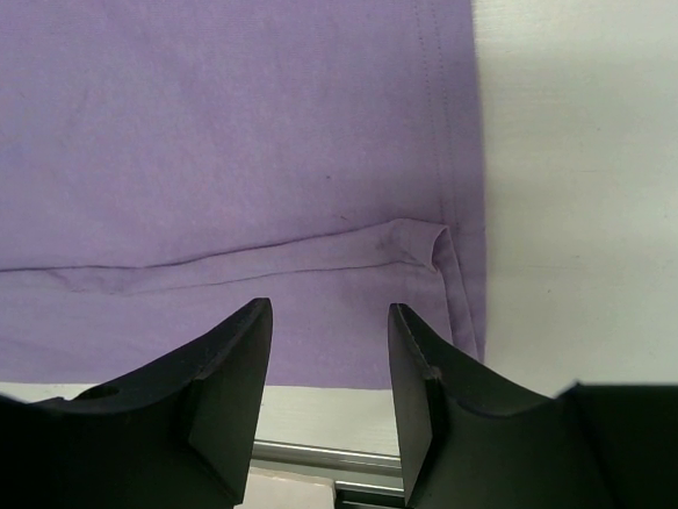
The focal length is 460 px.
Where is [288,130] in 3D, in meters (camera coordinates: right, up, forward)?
(-0.023, 0.056, 0.209)

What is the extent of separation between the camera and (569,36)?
0.554ft

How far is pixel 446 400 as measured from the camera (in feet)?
0.239

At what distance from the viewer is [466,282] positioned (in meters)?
0.232

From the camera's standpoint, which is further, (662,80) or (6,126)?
(6,126)

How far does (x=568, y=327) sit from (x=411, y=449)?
169mm

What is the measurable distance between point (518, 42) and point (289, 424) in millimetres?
273

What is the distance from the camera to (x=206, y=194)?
235 millimetres

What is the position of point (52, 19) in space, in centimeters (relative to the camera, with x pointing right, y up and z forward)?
(-12.6, 10.4, 20.3)

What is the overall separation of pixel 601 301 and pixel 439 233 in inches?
3.63

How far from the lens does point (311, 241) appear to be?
9.27 inches

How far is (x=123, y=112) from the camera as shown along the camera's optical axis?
219 mm

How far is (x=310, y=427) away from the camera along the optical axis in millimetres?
320

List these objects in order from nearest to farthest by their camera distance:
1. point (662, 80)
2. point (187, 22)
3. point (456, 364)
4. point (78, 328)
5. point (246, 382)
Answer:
point (456, 364) < point (246, 382) < point (662, 80) < point (187, 22) < point (78, 328)

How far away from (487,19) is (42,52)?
0.647 feet

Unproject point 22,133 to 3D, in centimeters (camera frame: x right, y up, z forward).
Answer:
(-16.3, 6.3, 23.7)

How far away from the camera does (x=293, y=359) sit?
286 millimetres

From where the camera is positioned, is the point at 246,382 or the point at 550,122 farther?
the point at 550,122

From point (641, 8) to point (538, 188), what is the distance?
74 millimetres

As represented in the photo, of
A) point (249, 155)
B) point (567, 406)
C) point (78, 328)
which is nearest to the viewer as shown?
point (567, 406)

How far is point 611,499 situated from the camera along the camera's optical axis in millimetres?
33

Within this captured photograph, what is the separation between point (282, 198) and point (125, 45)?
3.77 inches

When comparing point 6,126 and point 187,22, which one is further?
point 6,126
